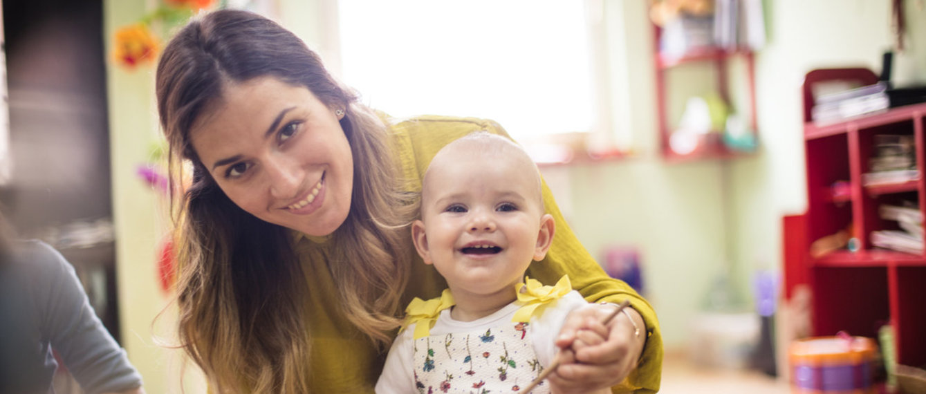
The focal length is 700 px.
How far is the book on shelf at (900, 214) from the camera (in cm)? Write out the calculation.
Endpoints: (878, 210), (922, 216)
True span ≈ 14.2 cm
Apparent span = sqrt((922 - 878)^2 + (216 - 210)^2) = 44 px
Distance from the camera = focal length * true span / apparent span = 700 * 14.2 / 44 = 225.9 cm
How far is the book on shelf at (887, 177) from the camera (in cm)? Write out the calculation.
Endpoints: (862, 179), (918, 175)
True span ≈ 17.5 cm
Apparent span = sqrt((918 - 862)^2 + (179 - 175)^2) = 56 px
Distance from the camera = focal length * true span / apparent span = 700 * 17.5 / 56 = 218.8 cm
